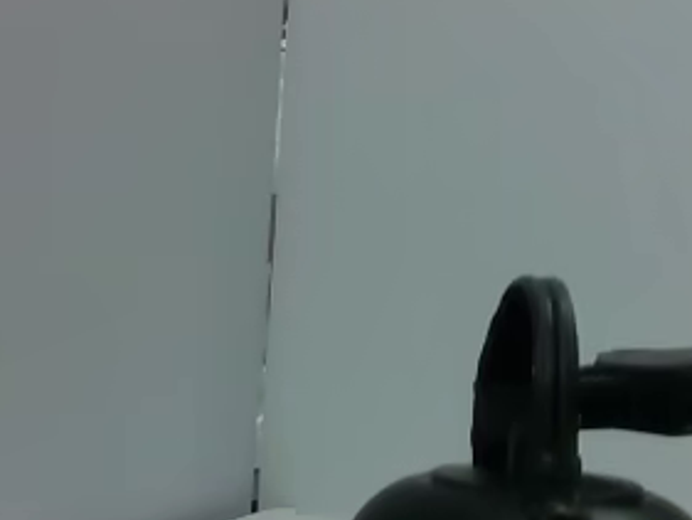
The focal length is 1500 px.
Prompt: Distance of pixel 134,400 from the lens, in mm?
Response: 829 mm

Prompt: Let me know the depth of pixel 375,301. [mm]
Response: 939 mm

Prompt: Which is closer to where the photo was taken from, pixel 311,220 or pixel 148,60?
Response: pixel 148,60

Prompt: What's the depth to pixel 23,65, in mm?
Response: 724 mm

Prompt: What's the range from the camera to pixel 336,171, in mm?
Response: 947 mm

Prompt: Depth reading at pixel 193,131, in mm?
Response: 865 mm

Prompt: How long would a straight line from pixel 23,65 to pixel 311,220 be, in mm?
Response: 275 mm

